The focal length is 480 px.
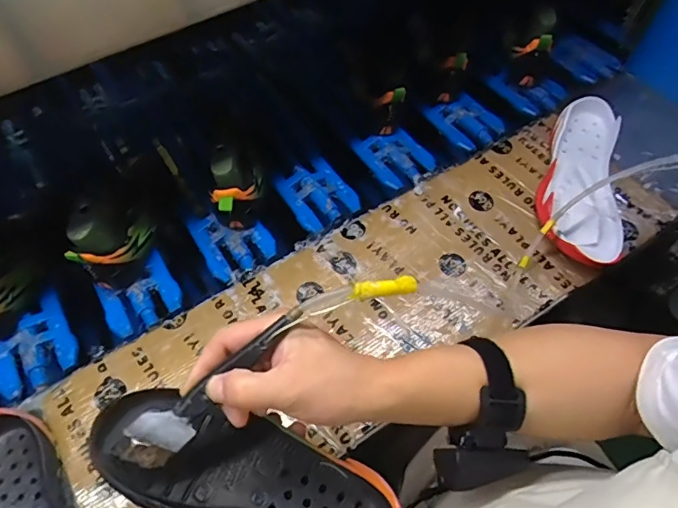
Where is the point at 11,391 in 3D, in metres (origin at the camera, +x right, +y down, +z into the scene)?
(-0.379, 0.159, 0.552)

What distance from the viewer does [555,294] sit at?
563 mm

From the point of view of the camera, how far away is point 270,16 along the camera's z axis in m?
0.834

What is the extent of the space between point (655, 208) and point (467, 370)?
1.385ft

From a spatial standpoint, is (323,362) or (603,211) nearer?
(323,362)

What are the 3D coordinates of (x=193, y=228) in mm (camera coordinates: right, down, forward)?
(-202, -35, 662)

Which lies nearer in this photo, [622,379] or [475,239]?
[622,379]

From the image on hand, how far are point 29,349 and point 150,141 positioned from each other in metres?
0.366

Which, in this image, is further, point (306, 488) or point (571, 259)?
point (571, 259)

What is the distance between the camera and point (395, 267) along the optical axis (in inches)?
23.27

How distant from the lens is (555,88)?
0.768 metres

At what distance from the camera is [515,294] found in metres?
0.569

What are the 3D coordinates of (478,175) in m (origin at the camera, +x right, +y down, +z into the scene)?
(0.192, -0.107, 0.652)

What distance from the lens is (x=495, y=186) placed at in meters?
0.641

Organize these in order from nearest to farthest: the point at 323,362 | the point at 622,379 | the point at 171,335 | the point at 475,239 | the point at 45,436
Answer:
the point at 323,362 → the point at 622,379 → the point at 45,436 → the point at 171,335 → the point at 475,239

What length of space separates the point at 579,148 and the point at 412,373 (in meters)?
0.461

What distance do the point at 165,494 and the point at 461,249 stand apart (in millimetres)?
422

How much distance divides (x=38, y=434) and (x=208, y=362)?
0.874 feet

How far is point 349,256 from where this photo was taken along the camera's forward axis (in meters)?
0.600

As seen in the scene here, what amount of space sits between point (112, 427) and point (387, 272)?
0.348 metres

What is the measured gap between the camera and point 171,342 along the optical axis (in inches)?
21.38

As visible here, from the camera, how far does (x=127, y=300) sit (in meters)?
0.617

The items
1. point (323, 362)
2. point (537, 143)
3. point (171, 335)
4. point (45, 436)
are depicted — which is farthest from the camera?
point (537, 143)
